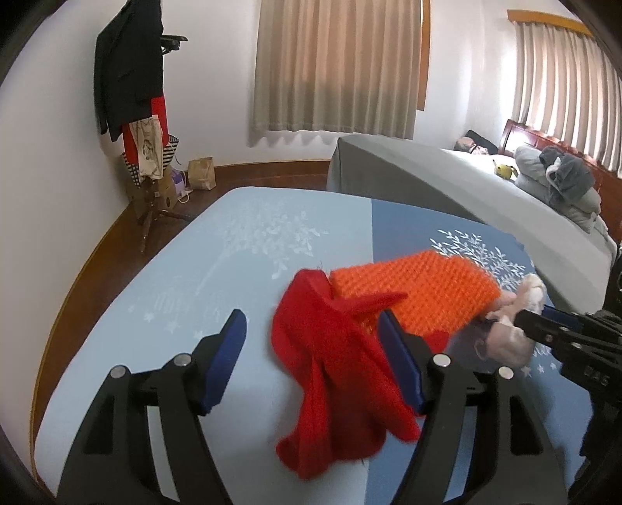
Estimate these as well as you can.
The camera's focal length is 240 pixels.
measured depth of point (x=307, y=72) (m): 1.52
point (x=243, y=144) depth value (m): 1.82
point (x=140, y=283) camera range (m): 0.22
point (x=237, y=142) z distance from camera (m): 1.79
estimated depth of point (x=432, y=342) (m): 0.15
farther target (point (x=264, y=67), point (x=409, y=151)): point (x=264, y=67)
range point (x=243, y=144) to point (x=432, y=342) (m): 2.06
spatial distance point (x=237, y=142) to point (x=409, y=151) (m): 1.38
